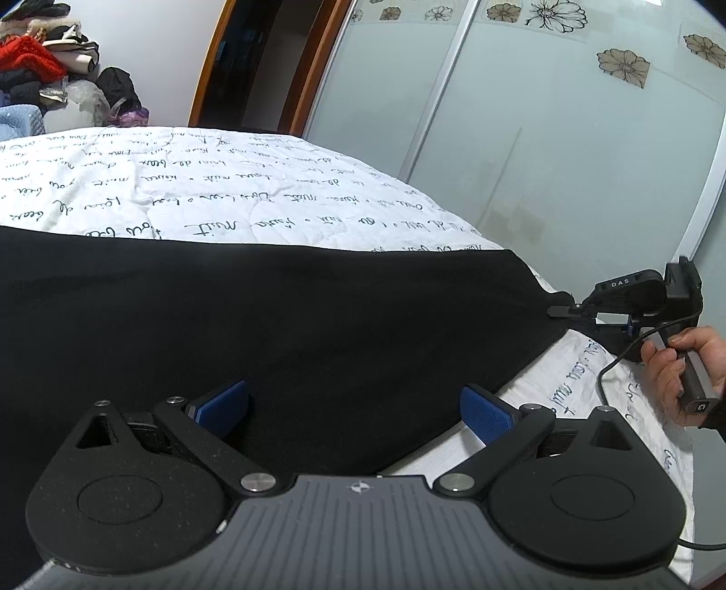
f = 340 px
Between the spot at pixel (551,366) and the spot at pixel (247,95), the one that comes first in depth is the spot at pixel (551,366).
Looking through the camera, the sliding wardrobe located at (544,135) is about 62.1 cm away.
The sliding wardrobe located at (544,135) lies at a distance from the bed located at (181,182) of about 73.6 cm.
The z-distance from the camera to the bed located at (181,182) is 30.6 cm.
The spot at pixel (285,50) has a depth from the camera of 268.3 cm.
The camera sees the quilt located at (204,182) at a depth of 32.3 cm.
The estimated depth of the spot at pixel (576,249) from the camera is 60.8 cm.
